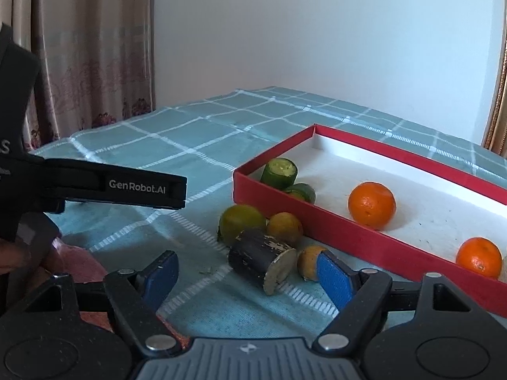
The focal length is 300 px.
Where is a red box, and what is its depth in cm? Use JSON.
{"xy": [434, 187], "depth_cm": 32.0}
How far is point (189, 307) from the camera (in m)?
0.176
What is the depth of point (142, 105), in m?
1.158
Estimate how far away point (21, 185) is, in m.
0.108
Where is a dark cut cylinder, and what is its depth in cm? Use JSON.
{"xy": [258, 256], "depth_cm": 18.4}
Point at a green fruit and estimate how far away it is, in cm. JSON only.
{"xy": [240, 217], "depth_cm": 21.6}
